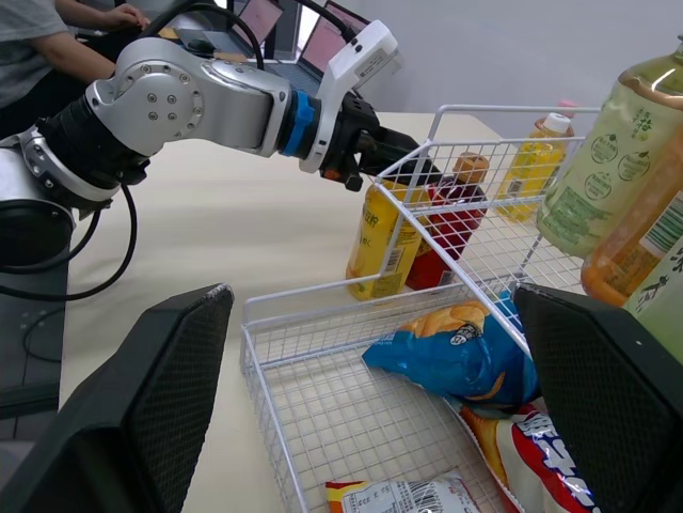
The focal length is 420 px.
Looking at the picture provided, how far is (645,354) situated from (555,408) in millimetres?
25

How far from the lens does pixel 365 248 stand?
15.30 inches

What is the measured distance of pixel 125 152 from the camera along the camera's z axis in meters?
0.287

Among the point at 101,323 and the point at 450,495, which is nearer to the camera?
the point at 450,495

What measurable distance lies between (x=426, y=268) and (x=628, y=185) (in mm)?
200

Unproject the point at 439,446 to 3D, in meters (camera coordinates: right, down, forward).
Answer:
(0.072, 0.143, 0.315)

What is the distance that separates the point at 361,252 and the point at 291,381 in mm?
134

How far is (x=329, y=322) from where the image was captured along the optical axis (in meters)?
0.391

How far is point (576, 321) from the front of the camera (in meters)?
0.076

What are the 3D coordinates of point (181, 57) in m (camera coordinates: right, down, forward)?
(-0.106, -0.132, 0.270)

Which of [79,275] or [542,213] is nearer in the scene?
[542,213]

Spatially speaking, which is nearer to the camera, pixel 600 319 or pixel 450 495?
pixel 600 319

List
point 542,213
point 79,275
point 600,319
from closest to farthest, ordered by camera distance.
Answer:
point 600,319, point 542,213, point 79,275

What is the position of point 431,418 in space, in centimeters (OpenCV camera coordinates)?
(7.0, 12.8, 33.2)

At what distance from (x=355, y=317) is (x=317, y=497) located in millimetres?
167

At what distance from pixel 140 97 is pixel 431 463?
1.053ft

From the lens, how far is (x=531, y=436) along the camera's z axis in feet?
0.877

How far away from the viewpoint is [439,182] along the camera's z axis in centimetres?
37.9

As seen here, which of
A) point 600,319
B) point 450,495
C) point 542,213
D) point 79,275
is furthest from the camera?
point 79,275

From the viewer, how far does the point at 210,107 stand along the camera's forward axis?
11.23 inches

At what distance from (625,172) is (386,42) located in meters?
0.177

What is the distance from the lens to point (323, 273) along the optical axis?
0.443 metres

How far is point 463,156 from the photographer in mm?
386
